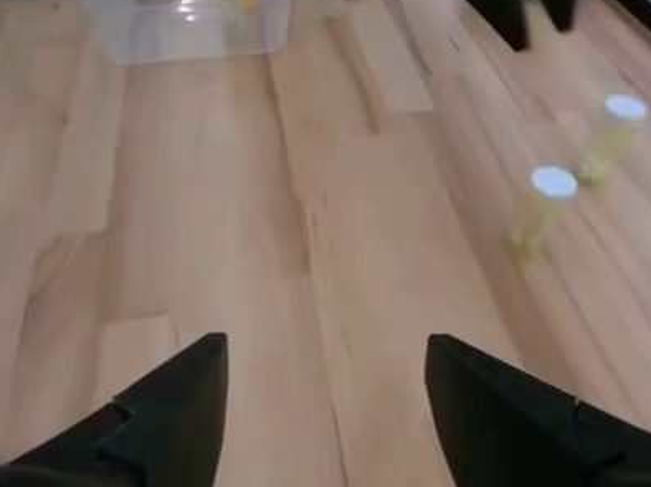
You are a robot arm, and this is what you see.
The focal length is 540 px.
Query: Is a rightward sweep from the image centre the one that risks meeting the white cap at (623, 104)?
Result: yes
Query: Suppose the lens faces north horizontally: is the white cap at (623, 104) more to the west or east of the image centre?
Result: east
